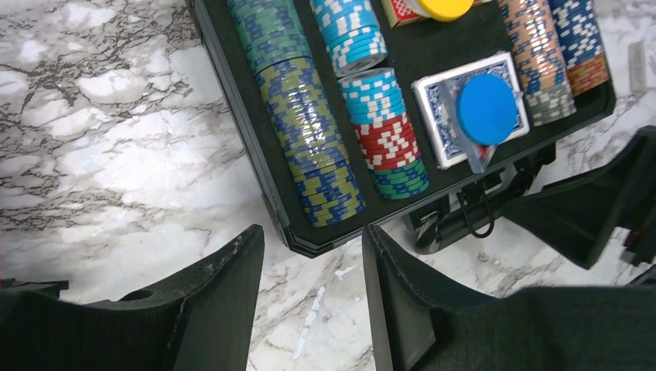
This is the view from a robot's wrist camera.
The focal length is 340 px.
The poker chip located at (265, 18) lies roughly 12.9 centimetres from the fingertips.
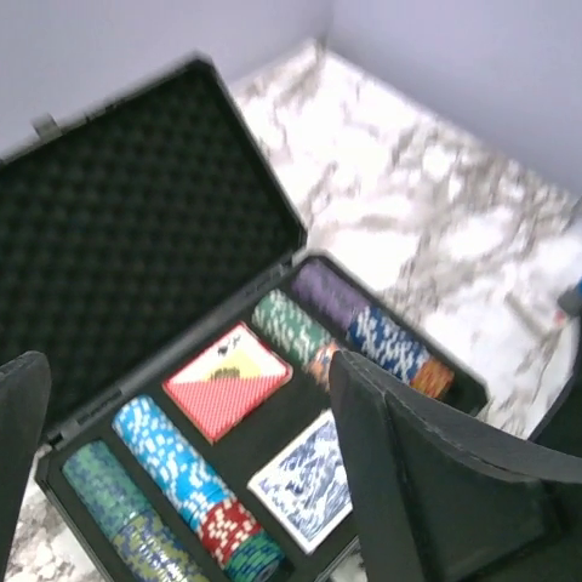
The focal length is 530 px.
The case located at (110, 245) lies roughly 33.3 centimetres from the fingertips.
